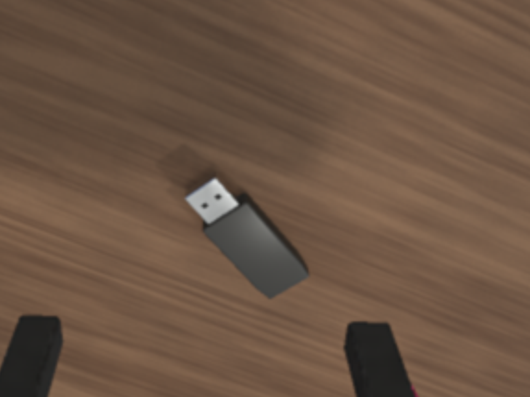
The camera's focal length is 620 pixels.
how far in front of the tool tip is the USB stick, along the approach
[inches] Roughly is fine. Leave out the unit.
2

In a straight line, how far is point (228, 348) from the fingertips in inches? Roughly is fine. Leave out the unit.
4

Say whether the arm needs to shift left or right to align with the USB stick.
right

